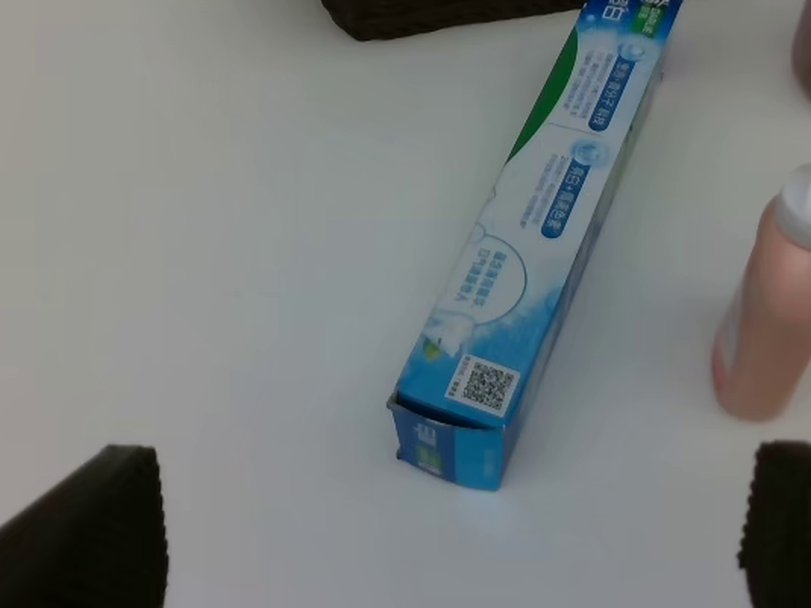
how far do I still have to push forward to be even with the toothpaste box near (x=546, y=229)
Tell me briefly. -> 22.3 centimetres from the fingertips.
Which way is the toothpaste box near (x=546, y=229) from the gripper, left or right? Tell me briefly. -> Looks like right.
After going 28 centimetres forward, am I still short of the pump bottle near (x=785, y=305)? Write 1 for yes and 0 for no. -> 0
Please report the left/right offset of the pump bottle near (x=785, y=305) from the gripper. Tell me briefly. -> For the pump bottle near (x=785, y=305): 11.2 centimetres right.
